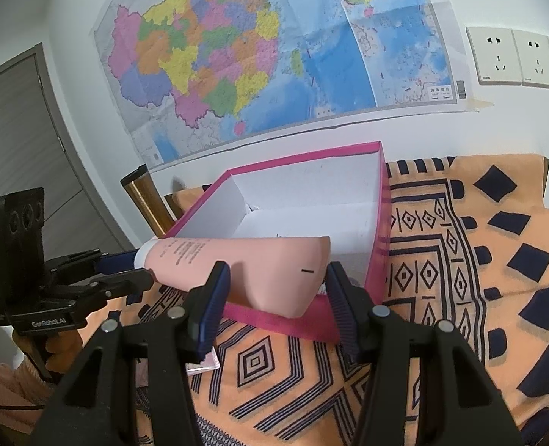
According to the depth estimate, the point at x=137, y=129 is 628 mm from the camera.
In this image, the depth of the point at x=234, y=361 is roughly 238 mm.
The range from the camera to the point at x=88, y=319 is 383 mm.
